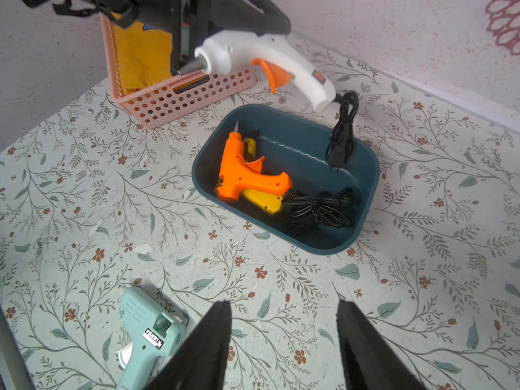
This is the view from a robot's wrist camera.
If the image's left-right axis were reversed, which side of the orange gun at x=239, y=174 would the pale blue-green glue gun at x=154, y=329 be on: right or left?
right
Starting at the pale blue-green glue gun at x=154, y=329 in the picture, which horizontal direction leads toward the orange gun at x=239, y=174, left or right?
right
